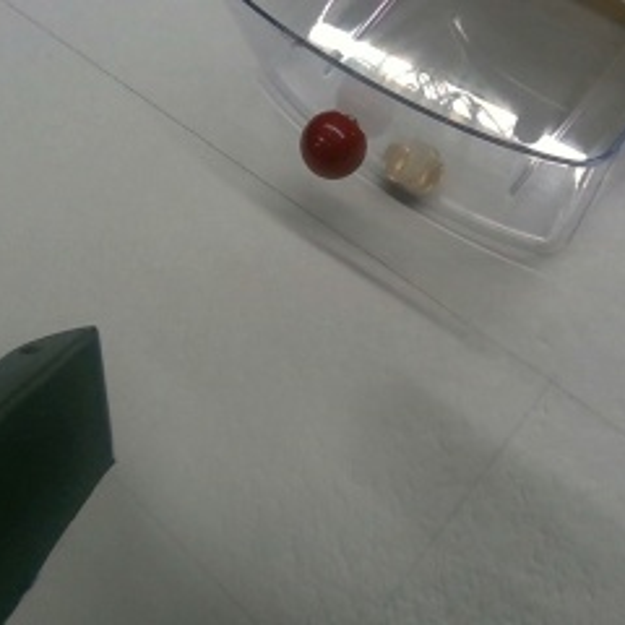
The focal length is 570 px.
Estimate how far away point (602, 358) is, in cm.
15.0
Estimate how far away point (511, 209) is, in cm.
16.9
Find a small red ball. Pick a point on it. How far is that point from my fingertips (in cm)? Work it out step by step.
Where the fingertips would meet: at (377, 344), depth ≈ 11.2 cm
Small red ball: at (332, 141), depth ≈ 14.3 cm
Ahead = object depth − fingertip depth = 14.3 − 11.2 = 3.1 cm
Right of the fingertips ≈ -0.9 cm
Down from the fingertips ≈ -4.9 cm
Straight-line distance = √(ahead² + right² + down²) = √(3.1² + (-0.9)² + (-4.9)²) = 5.9 cm
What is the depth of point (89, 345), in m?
0.083
